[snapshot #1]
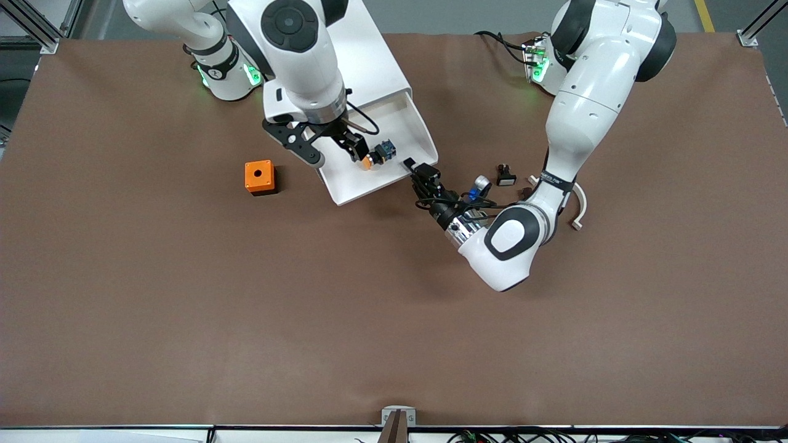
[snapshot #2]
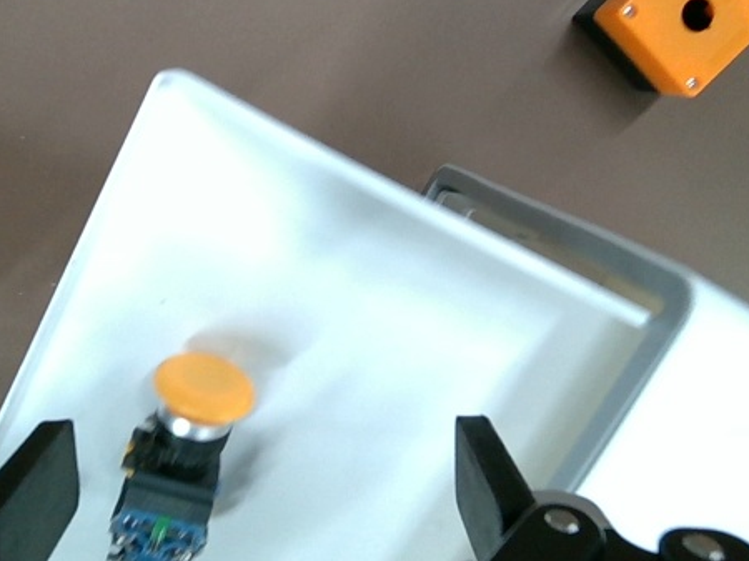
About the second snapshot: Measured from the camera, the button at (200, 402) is 23.3 cm away.
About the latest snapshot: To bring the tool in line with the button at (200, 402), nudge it left.
